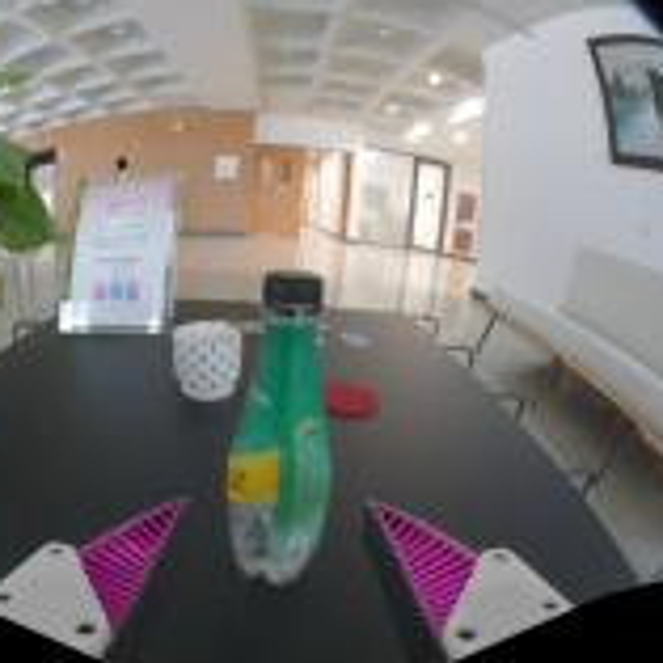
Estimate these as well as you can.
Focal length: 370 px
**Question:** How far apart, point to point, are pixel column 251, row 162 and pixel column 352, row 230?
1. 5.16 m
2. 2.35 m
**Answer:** 2

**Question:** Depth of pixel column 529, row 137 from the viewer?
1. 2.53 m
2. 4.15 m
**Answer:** 1

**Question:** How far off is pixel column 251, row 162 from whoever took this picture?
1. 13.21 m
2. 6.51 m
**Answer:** 2

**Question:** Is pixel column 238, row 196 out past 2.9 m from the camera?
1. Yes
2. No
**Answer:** 1

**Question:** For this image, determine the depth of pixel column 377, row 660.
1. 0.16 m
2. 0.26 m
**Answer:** 1

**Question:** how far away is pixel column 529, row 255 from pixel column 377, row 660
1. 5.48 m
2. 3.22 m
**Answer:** 2

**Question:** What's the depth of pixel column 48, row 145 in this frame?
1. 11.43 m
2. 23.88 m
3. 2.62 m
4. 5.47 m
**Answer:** 4

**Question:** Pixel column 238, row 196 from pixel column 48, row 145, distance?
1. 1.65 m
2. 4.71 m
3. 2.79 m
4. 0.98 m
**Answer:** 2

